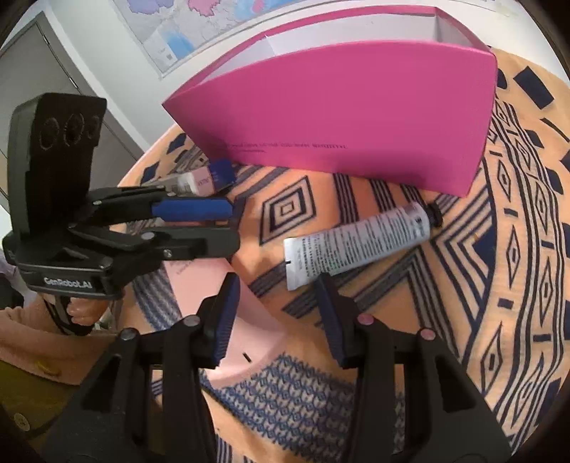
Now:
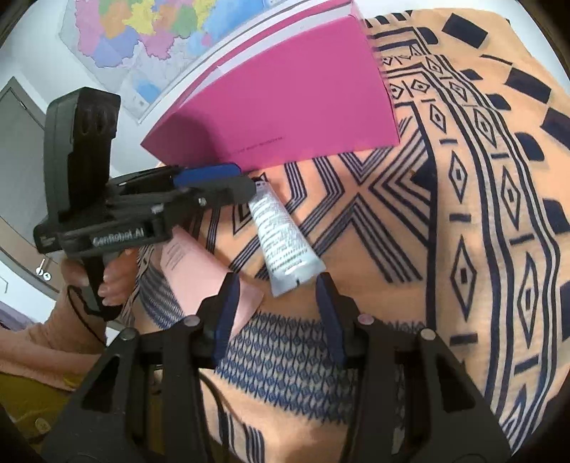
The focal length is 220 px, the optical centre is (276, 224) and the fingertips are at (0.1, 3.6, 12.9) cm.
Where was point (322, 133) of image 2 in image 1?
[390, 158]
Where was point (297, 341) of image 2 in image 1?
[322, 395]
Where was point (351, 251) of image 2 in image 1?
[401, 312]
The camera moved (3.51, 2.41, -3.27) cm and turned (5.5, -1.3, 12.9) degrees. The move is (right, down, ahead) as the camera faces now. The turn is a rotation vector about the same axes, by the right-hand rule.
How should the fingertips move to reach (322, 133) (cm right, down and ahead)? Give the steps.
Same point in image 1: (390, 158)
Lens distortion: too large to triangulate
Estimated depth ≈ 16.3 cm
Right of the camera ≈ 3.7 cm
Down from the camera ≈ -7.2 cm
From the fingertips = (right, down, depth) − fingertips = (3.7, -7.2, 16.3) − (0.1, 3.6, 12.9) = (3.6, -10.8, 3.4) cm
If I closed now, would that point be between the fingertips? no
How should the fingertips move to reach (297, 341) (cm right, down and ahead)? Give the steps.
Same point in image 1: (322, 395)
Lens distortion: too large to triangulate
Estimated depth ≈ 11.1 cm
Right of the camera ≈ 1.2 cm
Down from the camera ≈ 6.6 cm
From the fingertips = (right, down, depth) − fingertips = (1.2, 6.6, 11.1) − (0.1, 3.6, 12.9) = (1.1, 3.0, -1.8) cm
If I closed now, would that point be between the fingertips? no
